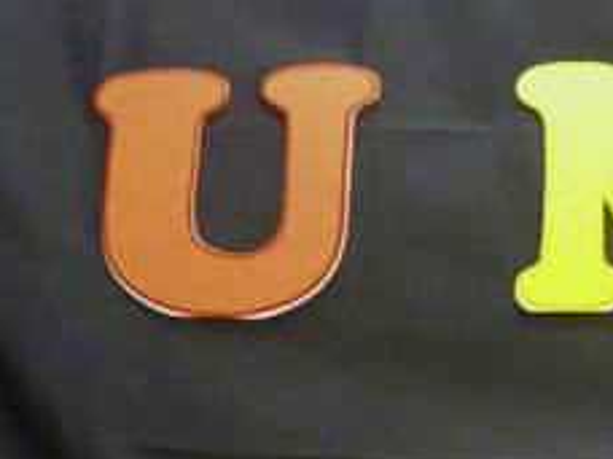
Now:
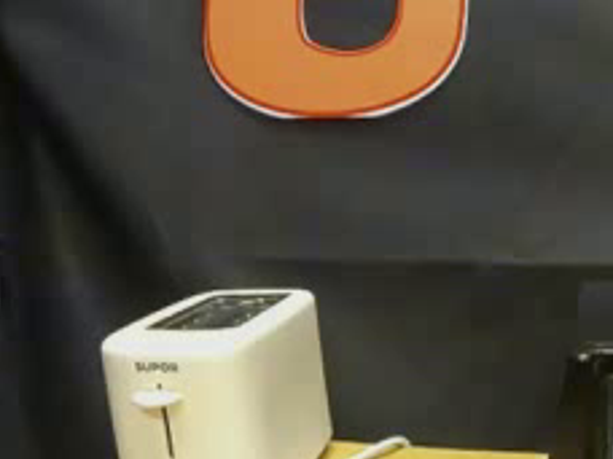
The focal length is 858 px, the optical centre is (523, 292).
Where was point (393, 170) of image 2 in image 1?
[277, 369]
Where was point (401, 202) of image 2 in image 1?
[285, 400]
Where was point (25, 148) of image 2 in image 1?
out of view
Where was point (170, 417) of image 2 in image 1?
out of view
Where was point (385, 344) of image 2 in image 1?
out of view
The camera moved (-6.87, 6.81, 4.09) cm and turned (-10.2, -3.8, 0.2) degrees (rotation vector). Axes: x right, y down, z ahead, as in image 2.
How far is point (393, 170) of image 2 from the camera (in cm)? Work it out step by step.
Same point in image 1: (277, 369)
Lens distortion: too large to triangulate
Estimated depth: about 83.1 cm
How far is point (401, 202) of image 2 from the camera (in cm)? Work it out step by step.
Same point in image 1: (285, 400)
Lens distortion: too large to triangulate
Estimated depth: about 83.4 cm
